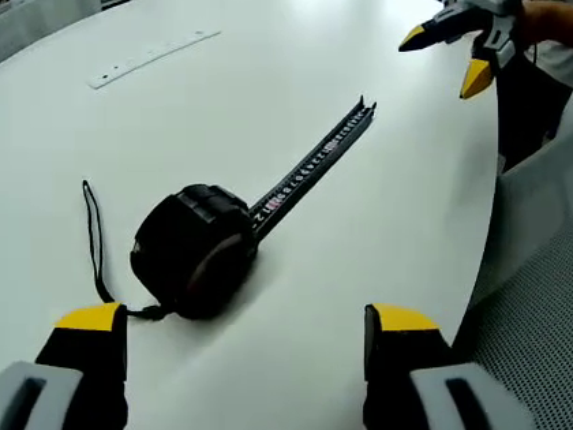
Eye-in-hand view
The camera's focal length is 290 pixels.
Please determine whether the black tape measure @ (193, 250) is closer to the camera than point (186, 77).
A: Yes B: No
A: Yes
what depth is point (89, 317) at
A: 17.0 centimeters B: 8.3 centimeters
B: 8.3 centimeters
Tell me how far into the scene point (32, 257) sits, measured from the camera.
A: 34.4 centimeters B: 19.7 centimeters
B: 19.7 centimeters
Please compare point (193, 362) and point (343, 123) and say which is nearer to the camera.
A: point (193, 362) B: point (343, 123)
A: point (193, 362)
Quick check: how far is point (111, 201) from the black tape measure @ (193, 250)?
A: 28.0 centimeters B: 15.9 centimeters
B: 15.9 centimeters
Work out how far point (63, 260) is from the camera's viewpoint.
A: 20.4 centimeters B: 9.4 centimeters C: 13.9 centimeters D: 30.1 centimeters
A: 20.4 centimeters
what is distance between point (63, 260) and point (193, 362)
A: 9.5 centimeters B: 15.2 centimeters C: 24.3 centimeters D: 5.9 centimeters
B: 15.2 centimeters
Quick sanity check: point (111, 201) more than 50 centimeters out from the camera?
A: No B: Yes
A: No
